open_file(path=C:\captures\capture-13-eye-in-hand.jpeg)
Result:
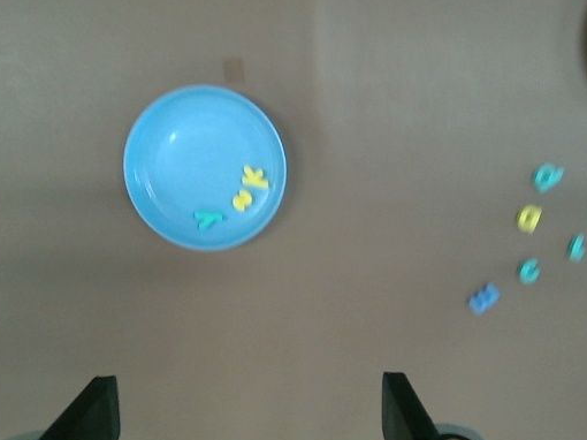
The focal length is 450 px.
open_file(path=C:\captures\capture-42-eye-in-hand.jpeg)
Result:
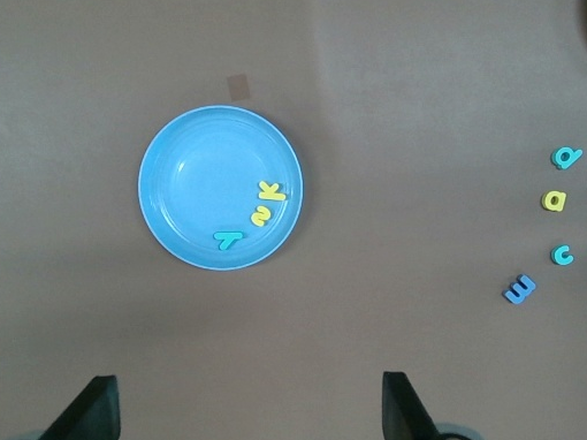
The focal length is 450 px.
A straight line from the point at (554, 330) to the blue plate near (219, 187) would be 47.6 centimeters long.
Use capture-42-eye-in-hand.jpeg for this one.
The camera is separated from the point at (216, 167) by 54.8 centimeters.
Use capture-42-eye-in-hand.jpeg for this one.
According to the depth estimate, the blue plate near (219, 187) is 55.2 centimeters from the camera.
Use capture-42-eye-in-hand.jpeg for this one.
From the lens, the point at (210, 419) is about 59.9 centimeters away.
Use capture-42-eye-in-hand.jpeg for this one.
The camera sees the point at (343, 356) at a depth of 59.2 centimeters.
